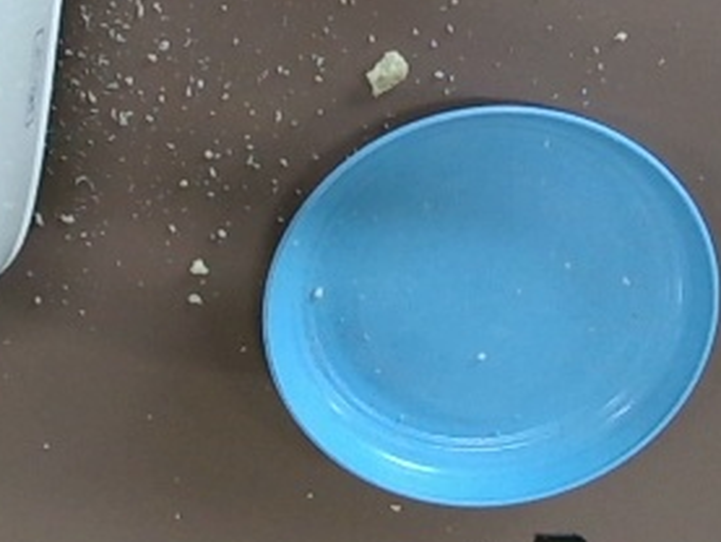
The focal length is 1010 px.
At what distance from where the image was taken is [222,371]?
479 mm

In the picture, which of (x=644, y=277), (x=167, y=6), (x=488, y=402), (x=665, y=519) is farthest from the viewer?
(x=665, y=519)

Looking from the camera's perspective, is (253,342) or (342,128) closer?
(342,128)

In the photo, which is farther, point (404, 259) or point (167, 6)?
point (404, 259)

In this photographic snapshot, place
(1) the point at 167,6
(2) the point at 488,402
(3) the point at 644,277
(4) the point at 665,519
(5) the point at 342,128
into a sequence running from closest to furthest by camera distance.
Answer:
(1) the point at 167,6
(5) the point at 342,128
(3) the point at 644,277
(2) the point at 488,402
(4) the point at 665,519

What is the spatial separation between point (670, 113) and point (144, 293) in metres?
0.24

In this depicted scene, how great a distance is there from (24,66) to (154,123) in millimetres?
82

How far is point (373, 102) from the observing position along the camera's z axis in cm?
42.2

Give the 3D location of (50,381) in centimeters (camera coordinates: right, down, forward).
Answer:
(-14.7, 5.2, 47.7)

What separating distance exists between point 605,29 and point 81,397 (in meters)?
0.29

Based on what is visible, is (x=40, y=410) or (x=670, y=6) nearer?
(x=670, y=6)

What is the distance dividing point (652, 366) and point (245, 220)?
19.6 cm

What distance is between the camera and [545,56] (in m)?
0.42

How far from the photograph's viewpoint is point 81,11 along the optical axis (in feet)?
1.30

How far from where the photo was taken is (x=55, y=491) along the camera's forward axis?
50.6 centimetres

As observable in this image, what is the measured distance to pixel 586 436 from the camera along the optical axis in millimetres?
489

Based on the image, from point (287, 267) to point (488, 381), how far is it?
0.377 feet

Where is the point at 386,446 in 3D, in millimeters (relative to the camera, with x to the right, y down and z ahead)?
(11, 82, 487)

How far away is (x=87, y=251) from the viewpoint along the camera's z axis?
44.7 cm

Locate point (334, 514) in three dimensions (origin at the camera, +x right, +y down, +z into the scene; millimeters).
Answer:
(-14, 121, 521)

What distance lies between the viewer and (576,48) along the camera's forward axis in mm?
417

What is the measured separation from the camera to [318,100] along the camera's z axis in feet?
1.38

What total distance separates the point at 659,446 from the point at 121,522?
0.27 metres
